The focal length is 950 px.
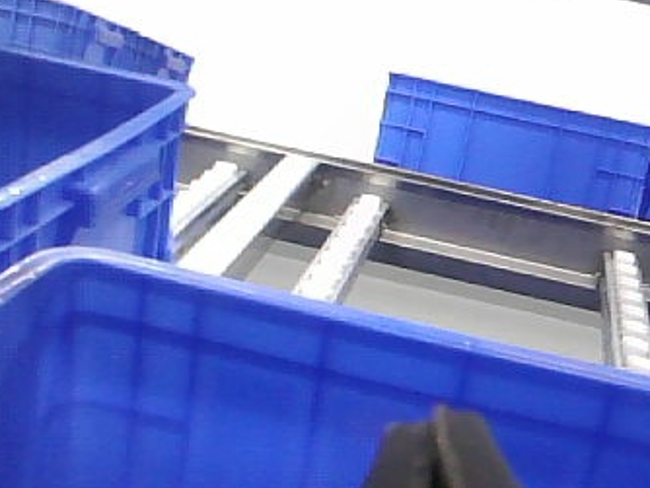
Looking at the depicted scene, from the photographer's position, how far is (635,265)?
0.996 metres

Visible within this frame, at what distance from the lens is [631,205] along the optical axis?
4.137ft

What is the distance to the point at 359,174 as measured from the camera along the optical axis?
1.039 metres

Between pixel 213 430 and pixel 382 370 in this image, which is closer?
pixel 382 370

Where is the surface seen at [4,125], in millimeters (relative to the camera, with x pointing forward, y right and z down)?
(813, -258, -97)

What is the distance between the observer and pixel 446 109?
1274 millimetres

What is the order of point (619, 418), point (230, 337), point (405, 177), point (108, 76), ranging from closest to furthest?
point (619, 418)
point (230, 337)
point (108, 76)
point (405, 177)

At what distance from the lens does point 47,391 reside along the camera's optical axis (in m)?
0.478

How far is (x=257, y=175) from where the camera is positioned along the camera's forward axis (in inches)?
43.41

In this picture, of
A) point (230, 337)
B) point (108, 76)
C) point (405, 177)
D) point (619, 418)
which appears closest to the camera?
point (619, 418)

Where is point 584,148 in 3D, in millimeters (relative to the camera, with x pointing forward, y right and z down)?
(1253, 349, -128)

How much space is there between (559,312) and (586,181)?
1.017ft

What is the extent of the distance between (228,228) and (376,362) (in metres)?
0.453

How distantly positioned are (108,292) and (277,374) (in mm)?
89

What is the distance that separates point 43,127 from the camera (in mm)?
804

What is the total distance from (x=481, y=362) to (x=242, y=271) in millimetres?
443

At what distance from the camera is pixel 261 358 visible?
461 millimetres

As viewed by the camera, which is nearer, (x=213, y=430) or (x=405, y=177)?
(x=213, y=430)

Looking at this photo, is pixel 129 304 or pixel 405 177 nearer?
pixel 129 304

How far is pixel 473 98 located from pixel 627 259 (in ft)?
1.199

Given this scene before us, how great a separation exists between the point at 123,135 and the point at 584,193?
31.45 inches

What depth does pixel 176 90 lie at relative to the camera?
74.1 cm

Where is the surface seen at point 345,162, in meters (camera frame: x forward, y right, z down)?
(1.045, 0.022, -0.089)
